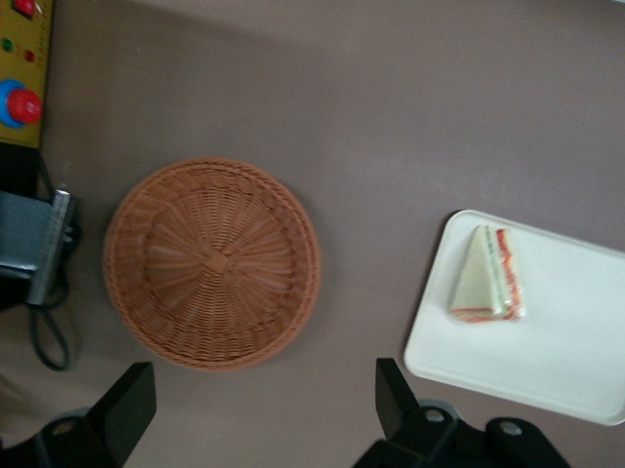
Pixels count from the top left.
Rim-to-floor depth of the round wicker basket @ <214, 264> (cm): 4.7
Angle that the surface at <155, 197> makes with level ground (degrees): 61
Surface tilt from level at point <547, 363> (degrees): 0
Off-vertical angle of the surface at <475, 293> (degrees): 1
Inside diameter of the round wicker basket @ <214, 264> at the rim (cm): 27.6
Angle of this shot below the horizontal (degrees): 85
